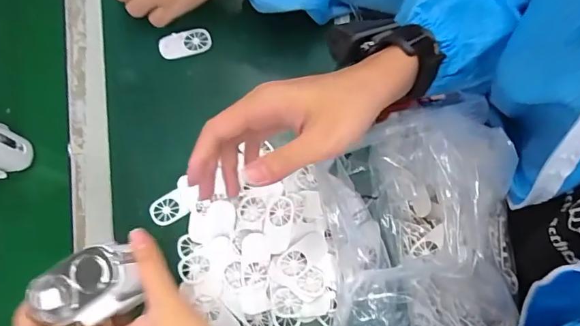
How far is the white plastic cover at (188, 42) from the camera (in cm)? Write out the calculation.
Edge pixels: (158, 50), (212, 39)
Real size ~ 6.3 cm
Apparent size = sqrt((212 - 158)**2 + (50 - 39)**2) = 55 px
Focal length ~ 430 px
Distance = focal length * real size / apparent size = 430 * 6.3 / 55 = 49.3 cm
